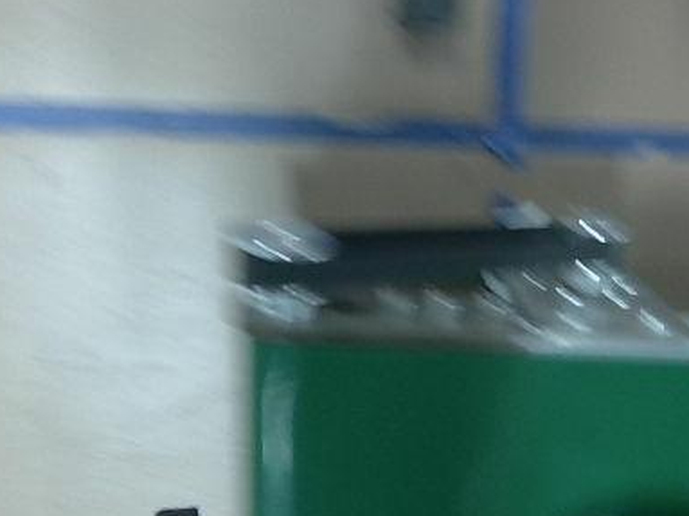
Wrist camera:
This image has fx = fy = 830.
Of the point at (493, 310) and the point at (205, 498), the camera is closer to the point at (493, 310).
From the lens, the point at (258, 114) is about 11 inches away.
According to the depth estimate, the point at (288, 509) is 10 inches from the camera.
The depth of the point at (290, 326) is 9 inches.
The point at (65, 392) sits 13 inches from the camera.
